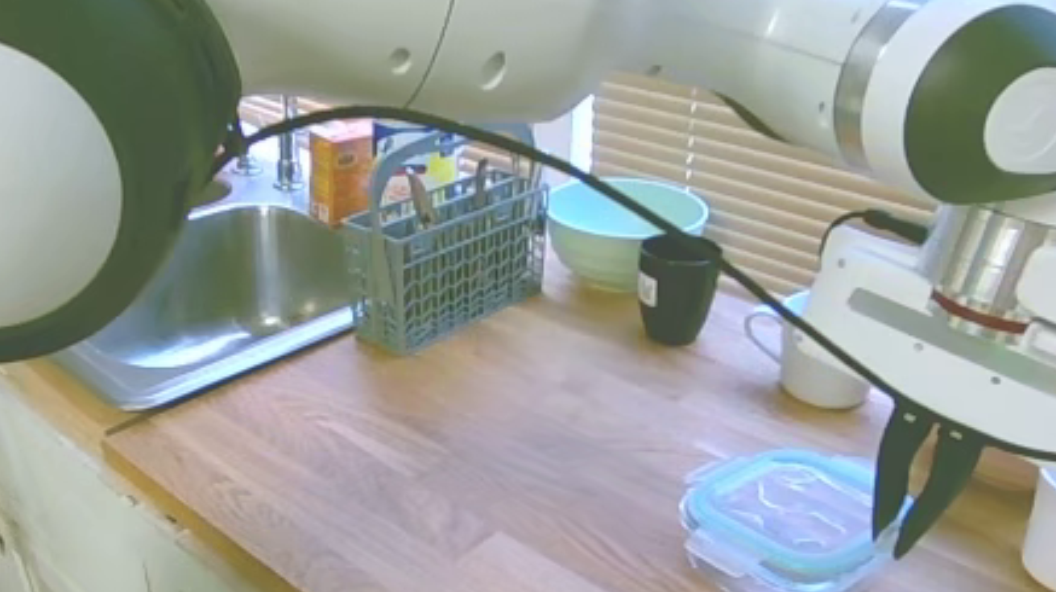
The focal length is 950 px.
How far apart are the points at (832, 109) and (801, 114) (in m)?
0.026
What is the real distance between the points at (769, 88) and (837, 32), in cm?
5.0
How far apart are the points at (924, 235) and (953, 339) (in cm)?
6.1
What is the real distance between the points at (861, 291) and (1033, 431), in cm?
11.9
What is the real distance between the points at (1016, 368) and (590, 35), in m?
0.325
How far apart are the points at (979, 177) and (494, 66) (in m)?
0.229
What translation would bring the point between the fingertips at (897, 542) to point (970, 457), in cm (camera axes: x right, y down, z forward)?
1.6, -5.7, -5.6
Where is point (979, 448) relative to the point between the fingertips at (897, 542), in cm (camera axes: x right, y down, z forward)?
1.9, -6.3, -6.0
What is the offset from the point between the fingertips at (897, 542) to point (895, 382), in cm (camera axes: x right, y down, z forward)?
-1.8, -9.9, -3.7
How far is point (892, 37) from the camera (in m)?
0.406
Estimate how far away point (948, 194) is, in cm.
41.8
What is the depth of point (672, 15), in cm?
44.7
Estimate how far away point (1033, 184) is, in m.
0.413
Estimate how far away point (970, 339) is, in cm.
51.5
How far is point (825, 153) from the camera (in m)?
0.476
